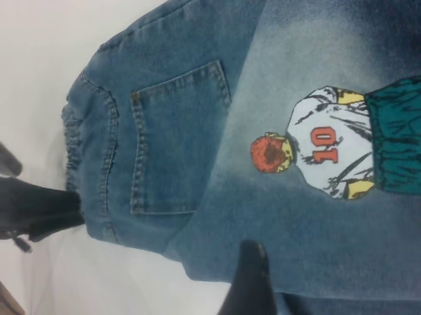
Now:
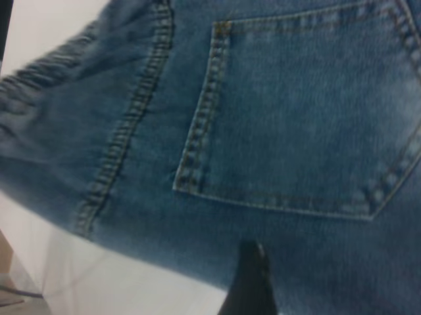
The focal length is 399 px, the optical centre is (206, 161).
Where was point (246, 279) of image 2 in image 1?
on the gripper
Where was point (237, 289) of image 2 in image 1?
on the gripper
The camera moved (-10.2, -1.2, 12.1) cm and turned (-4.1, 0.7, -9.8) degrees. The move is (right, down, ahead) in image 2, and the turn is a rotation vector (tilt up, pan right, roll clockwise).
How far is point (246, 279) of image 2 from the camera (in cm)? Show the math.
Same point in image 1: it moves with the camera, so can't triangulate
Depth: about 9.8 cm
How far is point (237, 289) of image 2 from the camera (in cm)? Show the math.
Same point in image 1: it moves with the camera, so can't triangulate
Depth: about 9.4 cm
